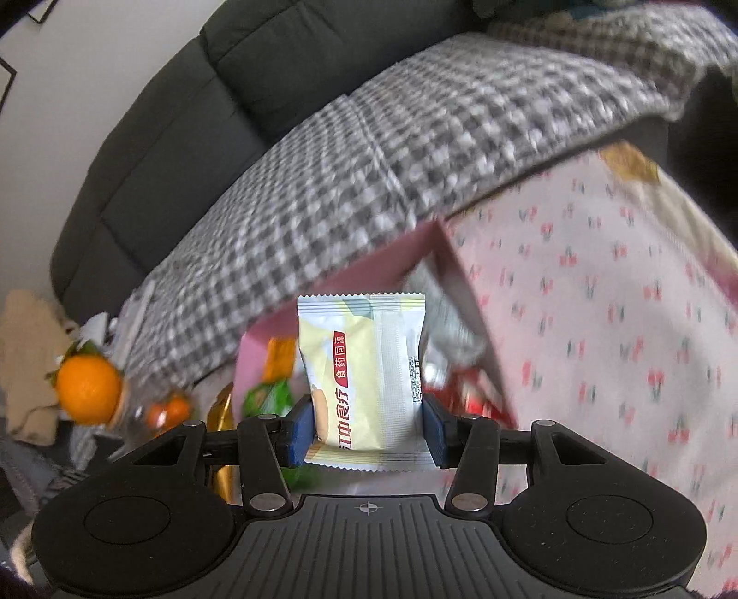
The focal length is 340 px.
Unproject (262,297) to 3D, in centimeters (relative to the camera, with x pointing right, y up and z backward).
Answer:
(-12.4, 2.4, -38.6)

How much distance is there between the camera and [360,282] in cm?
32.7

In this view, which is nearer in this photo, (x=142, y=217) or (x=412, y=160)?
(x=412, y=160)

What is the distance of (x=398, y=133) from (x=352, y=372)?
0.33 meters

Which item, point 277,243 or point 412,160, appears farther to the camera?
point 277,243

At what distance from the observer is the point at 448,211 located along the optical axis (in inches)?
12.18

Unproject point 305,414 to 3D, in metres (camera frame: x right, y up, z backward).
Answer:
(-0.023, -0.034, -0.116)

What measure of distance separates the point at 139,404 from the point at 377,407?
1.340 ft

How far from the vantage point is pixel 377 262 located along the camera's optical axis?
31.2cm

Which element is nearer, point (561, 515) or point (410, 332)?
point (561, 515)

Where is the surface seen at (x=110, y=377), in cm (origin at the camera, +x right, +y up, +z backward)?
(-33.5, -7.7, -35.0)

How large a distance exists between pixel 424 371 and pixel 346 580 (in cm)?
17.3

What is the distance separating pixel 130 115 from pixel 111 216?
0.32 m

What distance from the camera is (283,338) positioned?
341 millimetres

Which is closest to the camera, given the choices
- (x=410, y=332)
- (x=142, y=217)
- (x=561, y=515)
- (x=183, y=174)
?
(x=561, y=515)

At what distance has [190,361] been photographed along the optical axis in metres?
0.44

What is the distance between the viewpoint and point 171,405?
0.41 metres

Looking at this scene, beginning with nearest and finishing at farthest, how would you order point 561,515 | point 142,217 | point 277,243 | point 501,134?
1. point 561,515
2. point 501,134
3. point 277,243
4. point 142,217

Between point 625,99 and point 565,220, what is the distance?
171 mm

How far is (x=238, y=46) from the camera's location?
1.882 feet

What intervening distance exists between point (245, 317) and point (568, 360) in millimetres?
344

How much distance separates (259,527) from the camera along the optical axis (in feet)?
0.17

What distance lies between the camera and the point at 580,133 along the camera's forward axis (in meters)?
0.25
